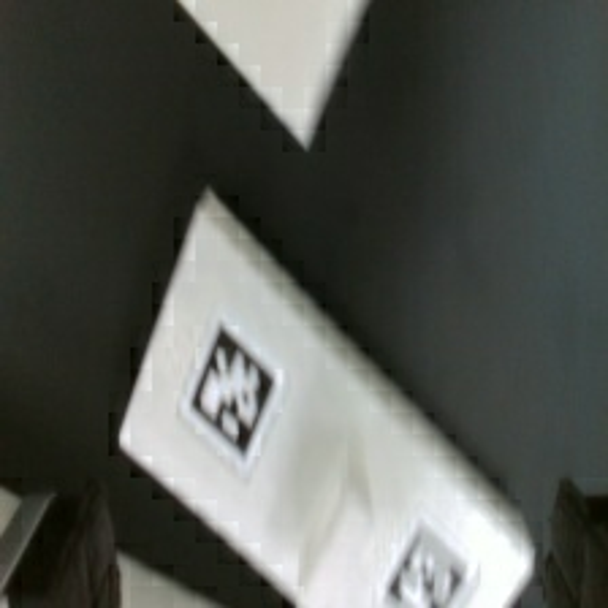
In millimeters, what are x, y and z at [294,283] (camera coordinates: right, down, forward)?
(-4, -3, 135)

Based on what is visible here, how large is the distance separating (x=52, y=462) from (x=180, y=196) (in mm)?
76

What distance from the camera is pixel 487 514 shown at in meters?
0.139

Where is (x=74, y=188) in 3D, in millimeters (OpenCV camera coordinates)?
(-71, -19, 131)

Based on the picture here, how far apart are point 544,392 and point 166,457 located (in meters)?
0.122

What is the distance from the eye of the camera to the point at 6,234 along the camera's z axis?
0.135 meters

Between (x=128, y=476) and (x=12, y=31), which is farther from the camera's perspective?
(x=128, y=476)

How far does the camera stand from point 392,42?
0.389ft

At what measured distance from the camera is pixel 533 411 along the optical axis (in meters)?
0.141

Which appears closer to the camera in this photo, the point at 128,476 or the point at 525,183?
the point at 525,183

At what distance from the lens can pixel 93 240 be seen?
134 millimetres

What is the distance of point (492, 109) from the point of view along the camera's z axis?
0.122 m

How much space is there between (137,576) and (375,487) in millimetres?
91

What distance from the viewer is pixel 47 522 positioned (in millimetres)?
71

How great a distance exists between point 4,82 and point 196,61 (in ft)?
0.189

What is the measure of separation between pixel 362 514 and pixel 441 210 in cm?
5.5

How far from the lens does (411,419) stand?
0.448ft

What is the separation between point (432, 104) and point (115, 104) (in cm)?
9.2

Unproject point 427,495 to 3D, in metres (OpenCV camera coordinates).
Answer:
(0.038, 0.035, 0.136)

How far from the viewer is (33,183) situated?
0.431 ft
